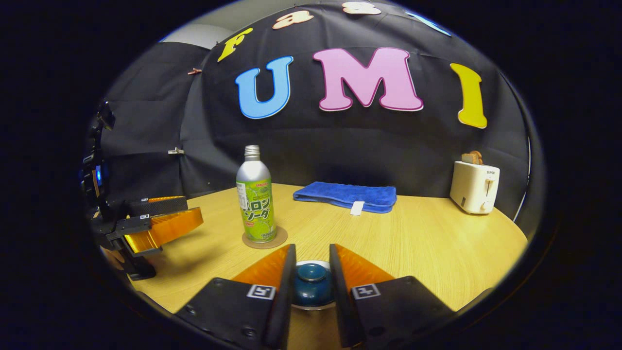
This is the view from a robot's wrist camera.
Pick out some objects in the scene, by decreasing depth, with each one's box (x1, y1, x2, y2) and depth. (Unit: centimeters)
- blue letter U: [235, 56, 294, 119]; 64.6 cm
- blue towel: [293, 181, 397, 213]; 46.9 cm
- pink letter M: [313, 47, 423, 111]; 38.7 cm
- brown round coaster: [242, 226, 288, 249]; 30.8 cm
- green bottle: [236, 145, 276, 243]; 24.1 cm

